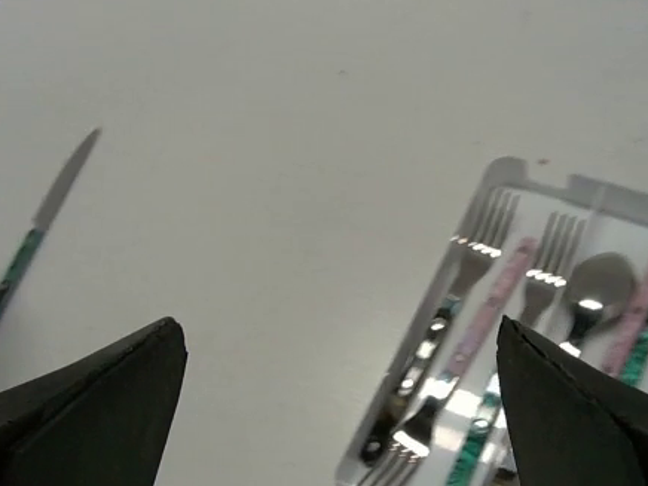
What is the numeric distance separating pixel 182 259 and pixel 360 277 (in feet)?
0.512

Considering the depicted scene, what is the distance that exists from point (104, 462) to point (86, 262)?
0.449 meters

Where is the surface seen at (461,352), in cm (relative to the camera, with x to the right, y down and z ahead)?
(9.3, 7.4, 38.4)

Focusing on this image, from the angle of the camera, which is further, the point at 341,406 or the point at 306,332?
the point at 306,332

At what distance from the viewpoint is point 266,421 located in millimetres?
408

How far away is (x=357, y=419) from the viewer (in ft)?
1.284

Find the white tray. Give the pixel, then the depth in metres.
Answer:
(519, 174), 0.427 metres

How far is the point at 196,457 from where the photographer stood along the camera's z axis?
1.346 ft

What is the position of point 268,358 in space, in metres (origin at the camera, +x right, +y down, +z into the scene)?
(-0.041, 0.086, 0.430)

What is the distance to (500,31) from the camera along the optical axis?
51.9cm

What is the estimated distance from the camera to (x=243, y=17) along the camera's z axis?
623 millimetres

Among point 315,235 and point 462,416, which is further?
point 315,235

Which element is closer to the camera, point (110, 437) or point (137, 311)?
point (110, 437)

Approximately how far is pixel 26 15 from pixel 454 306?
64.1cm

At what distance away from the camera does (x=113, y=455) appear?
10.9 cm

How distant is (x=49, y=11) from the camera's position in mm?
724

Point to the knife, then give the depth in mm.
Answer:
(30, 245), 546 mm

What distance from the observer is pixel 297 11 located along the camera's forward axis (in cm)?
60.4

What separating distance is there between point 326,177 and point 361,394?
18.8 centimetres
